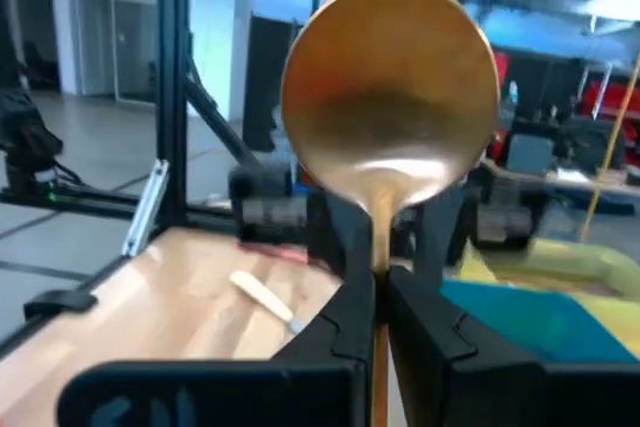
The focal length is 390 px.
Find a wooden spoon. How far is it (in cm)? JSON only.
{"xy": [386, 96], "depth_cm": 11.0}
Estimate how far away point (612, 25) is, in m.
4.39
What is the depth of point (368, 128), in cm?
11.2
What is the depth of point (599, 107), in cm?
405.4
